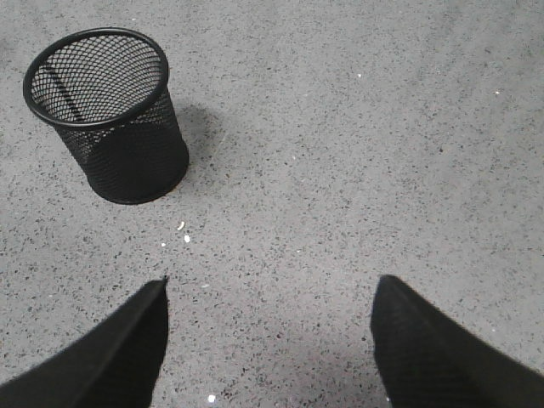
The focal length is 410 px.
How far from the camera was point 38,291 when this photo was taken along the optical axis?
0.29 m

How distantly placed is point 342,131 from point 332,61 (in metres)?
0.09

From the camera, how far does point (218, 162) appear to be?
0.35 m

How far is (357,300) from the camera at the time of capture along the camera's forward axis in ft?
0.94

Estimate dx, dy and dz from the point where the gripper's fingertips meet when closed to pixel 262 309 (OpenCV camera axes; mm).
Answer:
(-10, 46, 167)

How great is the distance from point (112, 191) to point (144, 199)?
0.079 feet

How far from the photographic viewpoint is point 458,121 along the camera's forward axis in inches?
14.71

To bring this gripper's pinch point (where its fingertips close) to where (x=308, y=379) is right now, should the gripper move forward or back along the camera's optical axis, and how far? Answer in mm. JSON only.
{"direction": "forward", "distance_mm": 144}

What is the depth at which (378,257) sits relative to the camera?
0.30 m

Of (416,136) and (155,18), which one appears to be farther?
(155,18)

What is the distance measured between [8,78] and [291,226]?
308mm

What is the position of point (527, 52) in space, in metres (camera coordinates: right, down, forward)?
(0.254, -0.144, 0.423)

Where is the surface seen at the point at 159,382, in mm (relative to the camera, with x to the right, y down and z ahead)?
(-28, 45, 101)

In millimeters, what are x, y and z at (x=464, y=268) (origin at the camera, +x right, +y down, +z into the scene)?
(136, 52, 301)

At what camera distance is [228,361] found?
267 millimetres

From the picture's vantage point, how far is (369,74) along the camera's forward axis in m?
0.41

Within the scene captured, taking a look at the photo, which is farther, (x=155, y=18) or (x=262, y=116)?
(x=155, y=18)

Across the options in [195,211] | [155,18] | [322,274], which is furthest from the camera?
[155,18]

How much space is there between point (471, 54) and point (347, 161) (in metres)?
0.19

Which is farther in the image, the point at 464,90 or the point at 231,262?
the point at 464,90

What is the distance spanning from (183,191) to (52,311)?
0.401 feet

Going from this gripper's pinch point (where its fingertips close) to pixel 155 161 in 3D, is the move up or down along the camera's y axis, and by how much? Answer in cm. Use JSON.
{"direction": "up", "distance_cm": 5.6}

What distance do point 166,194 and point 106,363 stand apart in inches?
10.46

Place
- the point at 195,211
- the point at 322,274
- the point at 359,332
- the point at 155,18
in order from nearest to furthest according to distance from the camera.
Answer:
1. the point at 359,332
2. the point at 322,274
3. the point at 195,211
4. the point at 155,18

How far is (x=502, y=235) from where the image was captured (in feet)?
1.03

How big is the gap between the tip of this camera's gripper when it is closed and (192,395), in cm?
17.4

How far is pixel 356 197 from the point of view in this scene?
1.089ft
